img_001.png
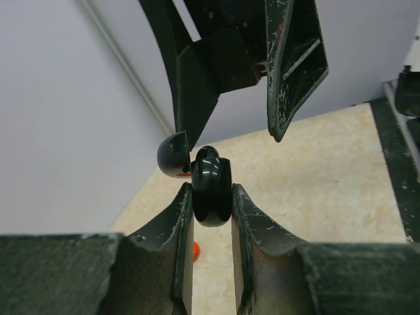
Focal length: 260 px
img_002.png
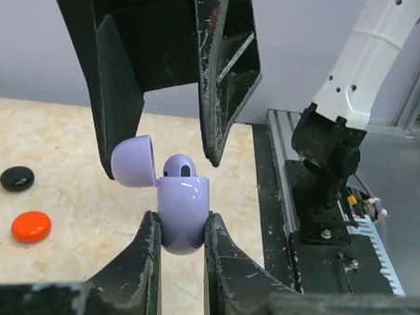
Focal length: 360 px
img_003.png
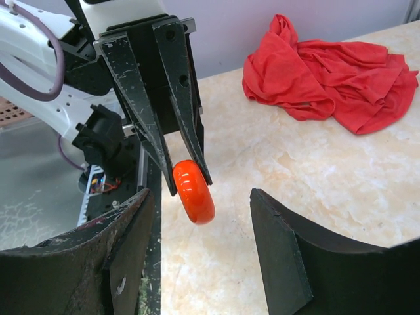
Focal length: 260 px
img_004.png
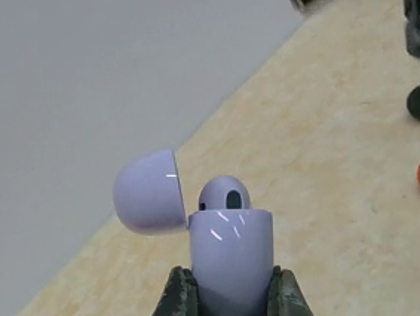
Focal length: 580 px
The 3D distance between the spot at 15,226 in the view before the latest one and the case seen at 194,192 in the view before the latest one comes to fifty-three centimetres.
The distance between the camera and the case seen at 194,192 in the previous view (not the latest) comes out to seventeen centimetres.
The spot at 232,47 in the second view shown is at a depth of eighteen centimetres.
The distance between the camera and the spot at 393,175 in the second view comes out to sixty-seven centimetres.
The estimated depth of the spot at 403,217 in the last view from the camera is forty-seven centimetres.
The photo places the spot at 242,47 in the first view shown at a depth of nineteen centimetres.
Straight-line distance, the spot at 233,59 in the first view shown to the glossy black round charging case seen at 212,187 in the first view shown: thirteen centimetres.
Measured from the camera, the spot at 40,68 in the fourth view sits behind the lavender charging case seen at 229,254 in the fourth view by fifty-four centimetres.
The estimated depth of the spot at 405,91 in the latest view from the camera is sixty-two centimetres.
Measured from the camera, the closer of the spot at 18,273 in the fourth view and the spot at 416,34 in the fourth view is the spot at 416,34 in the fourth view.
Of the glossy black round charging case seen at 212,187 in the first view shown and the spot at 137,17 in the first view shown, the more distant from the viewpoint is the spot at 137,17 in the first view shown.
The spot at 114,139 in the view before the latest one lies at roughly forty-seven centimetres from the camera.
